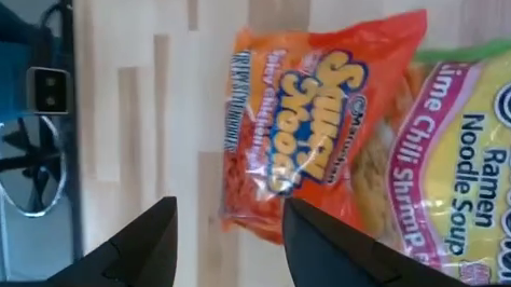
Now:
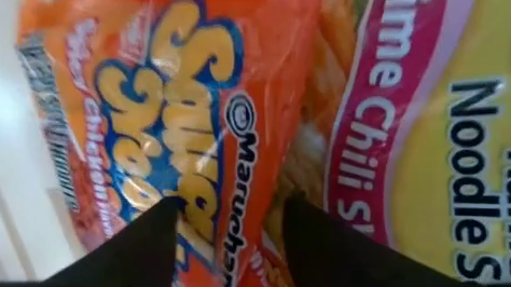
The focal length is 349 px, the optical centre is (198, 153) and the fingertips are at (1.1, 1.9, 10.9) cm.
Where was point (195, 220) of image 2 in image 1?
[315, 159]
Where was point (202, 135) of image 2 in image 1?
[333, 113]
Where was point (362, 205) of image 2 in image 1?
[409, 171]
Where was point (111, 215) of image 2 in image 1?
[260, 153]
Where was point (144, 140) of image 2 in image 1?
[300, 112]
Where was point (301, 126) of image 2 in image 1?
[383, 125]
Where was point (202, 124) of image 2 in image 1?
[335, 108]
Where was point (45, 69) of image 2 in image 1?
[245, 69]
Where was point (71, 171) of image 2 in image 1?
[241, 126]
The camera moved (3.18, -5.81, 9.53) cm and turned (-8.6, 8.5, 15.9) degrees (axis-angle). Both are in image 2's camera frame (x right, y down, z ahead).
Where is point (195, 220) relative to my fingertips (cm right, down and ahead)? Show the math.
Same point in image 1: (315, 159)
Lens distortion: small
With the camera's turn undone = (315, 159) rotated by (8.6, -8.5, -15.9) degrees = (252, 83)
Parallax in y = 83 - 220 = -137 px
Pixels from centre = 83 - 153 = -70 px
Depth = (focal length * move down - pixels from centre * move ahead) / parallax = (349 * (-5.81) - (-70) * 9.53) / (-137) = (-2027.69 - (-667.1)) / (-137) = -1360.59 / (-137) = 9.9 cm
Right of the camera = (x - centre x) * depth / focal length = (195 - 198) * 9.9 / 349 = -0.1 cm
Down from the camera = (y - centre y) * depth / focal length = (220 - 153) * 9.9 / 349 = 1.9 cm
Offset = (right, down, depth) - fingertips = (-0.1, 1.9, 9.9) - (1.1, 1.9, 10.9) = (-1.2, 0.0, -1.0) cm
Between the fingers? yes
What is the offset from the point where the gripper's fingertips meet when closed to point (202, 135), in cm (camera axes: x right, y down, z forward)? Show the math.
Same point in image 1: (333, 113)
Lens distortion: small
With the camera's turn undone = (333, 113) rotated by (8.6, -8.5, -15.9) degrees = (258, 33)
Parallax in y = 33 - 135 = -102 px
Pixels from centre = 33 - 153 = -120 px
Depth = (focal length * move down - pixels from centre * move ahead) / parallax = (349 * (-5.81) - (-120) * 9.53) / (-102) = (-2027.69 - (-1143.6)) / (-102) = -884.09 / (-102) = 8.7 cm
Right of the camera = (x - centre x) * depth / focal length = (202 - 198) * 8.7 / 349 = 0.1 cm
Down from the camera = (y - centre y) * depth / focal length = (135 - 153) * 8.7 / 349 = -0.4 cm
Offset = (right, down, depth) - fingertips = (0.1, -0.4, 8.7) - (1.1, 1.9, 10.9) = (-1.0, -2.3, -2.2) cm
Between the fingers? no
